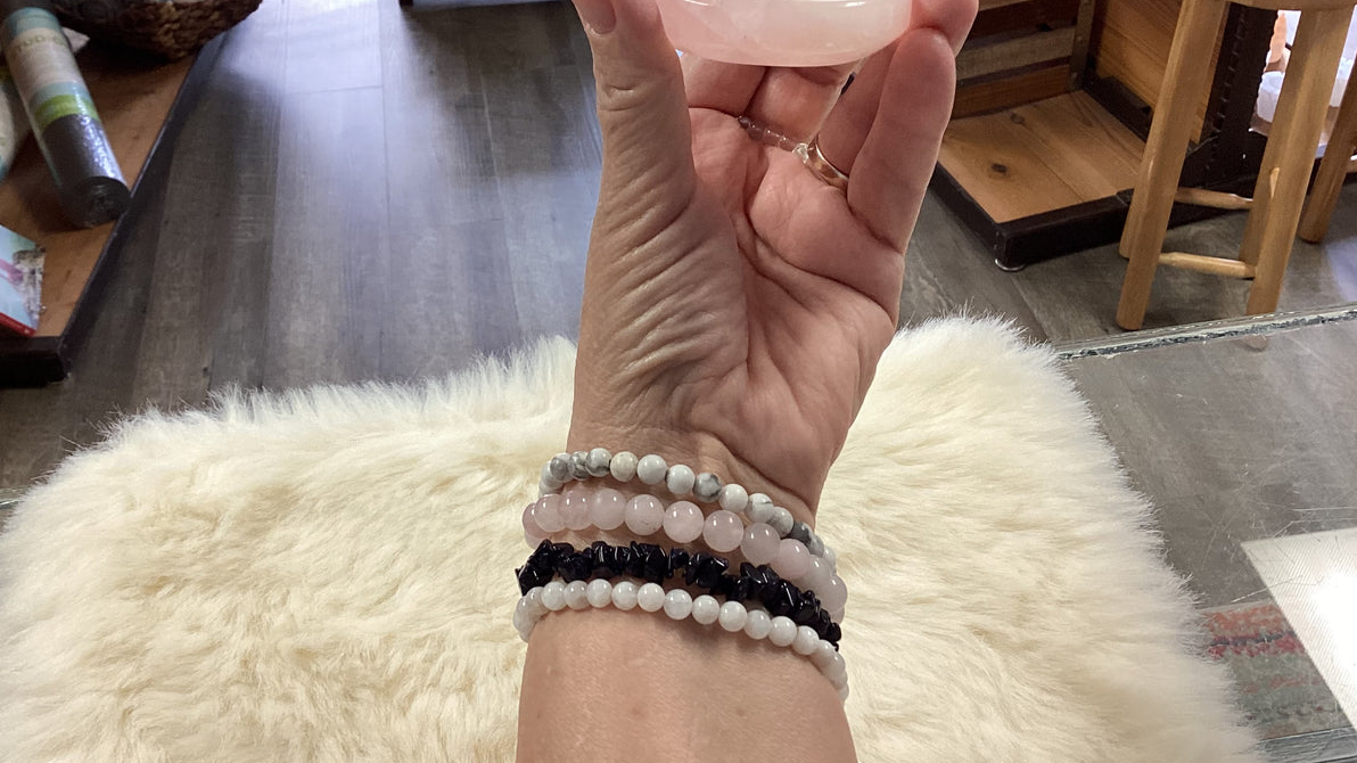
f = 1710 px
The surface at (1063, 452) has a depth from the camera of 19.5 inches.
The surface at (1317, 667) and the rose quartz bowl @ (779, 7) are 9.2 inches apart.
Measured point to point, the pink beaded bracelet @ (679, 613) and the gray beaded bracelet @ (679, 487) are 1.1 inches apart.
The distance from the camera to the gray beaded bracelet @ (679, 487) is 14.7 inches.
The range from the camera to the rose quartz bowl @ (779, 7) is 15.0 inches.
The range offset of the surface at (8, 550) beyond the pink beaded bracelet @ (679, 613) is 5.1 inches.
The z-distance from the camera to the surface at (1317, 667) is 17.7 inches.
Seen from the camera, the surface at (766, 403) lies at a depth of 15.5 inches.
